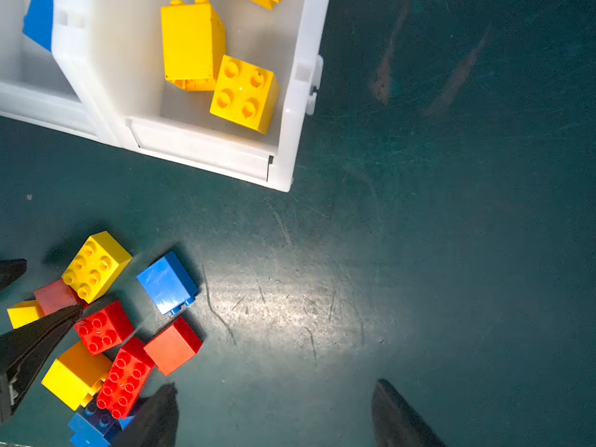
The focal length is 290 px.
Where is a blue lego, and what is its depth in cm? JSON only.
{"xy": [165, 280], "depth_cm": 23.4}
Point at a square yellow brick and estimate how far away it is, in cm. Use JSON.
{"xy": [77, 372], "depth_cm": 24.8}
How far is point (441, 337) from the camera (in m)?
0.227
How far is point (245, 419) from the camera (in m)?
0.268
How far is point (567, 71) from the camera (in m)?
0.181
